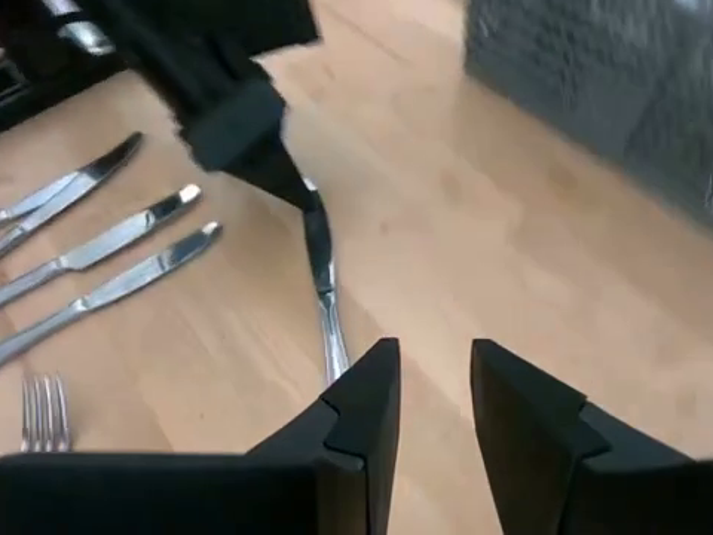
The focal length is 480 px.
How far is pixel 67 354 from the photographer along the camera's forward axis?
0.334 meters

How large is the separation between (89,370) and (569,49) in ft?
1.279

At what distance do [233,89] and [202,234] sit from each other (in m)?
0.131

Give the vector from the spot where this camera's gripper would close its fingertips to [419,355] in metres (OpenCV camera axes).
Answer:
(0.022, 0.036, 0.192)

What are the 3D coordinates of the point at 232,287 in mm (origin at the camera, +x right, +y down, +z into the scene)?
(-87, 14, 344)

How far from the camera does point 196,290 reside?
34.7 centimetres

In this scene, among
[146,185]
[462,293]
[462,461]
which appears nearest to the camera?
[462,461]

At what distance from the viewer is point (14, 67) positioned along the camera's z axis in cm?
46.5

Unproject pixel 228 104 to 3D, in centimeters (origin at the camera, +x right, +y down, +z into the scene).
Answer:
(-6.9, -8.8, 26.4)

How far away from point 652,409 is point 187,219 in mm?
346

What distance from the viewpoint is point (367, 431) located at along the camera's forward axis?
6.2 cm

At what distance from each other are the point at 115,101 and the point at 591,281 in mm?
447

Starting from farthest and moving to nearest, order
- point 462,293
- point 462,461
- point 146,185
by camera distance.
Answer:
point 146,185 → point 462,293 → point 462,461

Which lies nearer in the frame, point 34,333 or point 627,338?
point 627,338

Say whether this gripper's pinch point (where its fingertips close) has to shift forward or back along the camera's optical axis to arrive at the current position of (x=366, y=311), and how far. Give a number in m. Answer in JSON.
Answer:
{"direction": "forward", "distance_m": 0.213}

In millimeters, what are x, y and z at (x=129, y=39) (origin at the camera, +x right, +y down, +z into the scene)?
(-124, -125, 271)

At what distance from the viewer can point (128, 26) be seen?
263 mm

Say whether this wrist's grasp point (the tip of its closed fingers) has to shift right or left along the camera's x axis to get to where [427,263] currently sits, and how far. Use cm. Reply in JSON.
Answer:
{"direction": "right", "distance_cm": 3.2}

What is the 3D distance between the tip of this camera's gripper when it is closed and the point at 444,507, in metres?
0.184

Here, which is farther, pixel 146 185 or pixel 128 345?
pixel 146 185

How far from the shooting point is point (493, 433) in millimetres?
86

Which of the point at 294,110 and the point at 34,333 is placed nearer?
the point at 34,333

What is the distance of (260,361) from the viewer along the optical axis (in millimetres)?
312

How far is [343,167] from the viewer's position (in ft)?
1.281

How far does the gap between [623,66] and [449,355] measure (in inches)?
8.54

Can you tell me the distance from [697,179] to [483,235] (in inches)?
5.56

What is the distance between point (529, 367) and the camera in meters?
0.086
